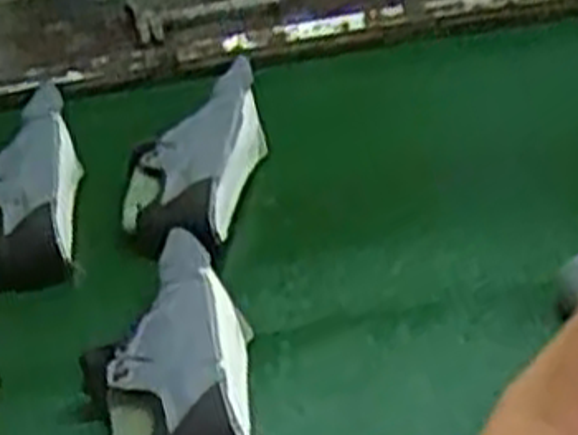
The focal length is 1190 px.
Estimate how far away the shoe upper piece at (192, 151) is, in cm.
133.5
